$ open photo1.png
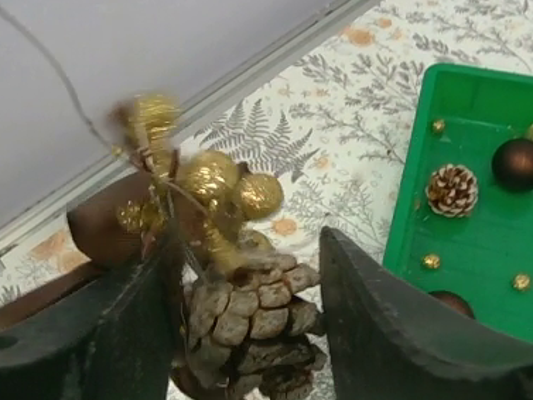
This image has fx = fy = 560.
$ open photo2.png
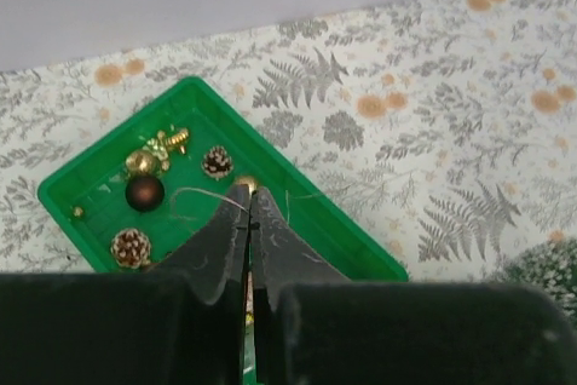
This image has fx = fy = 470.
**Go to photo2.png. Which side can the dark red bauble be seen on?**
left

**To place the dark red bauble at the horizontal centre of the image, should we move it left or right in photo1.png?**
left

